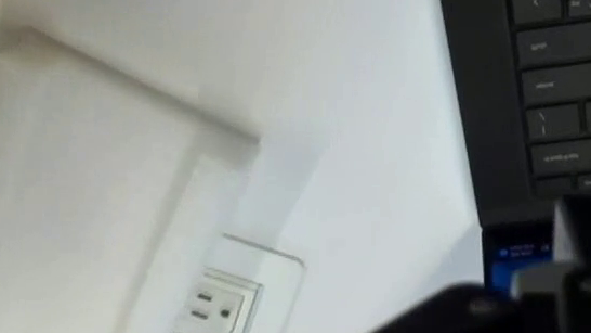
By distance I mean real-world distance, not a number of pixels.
point 276,212 distance from point 128,59 = 9.6 cm
camera range to point 128,59 = 36.7 cm
nearest pick (point 202,28, point 205,270) = Point 202,28
sensor-to-point 276,212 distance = 39.1 cm
range point 513,39 to point 43,297 = 26.7 cm
farthest of point 513,39 and point 43,297 = Point 43,297
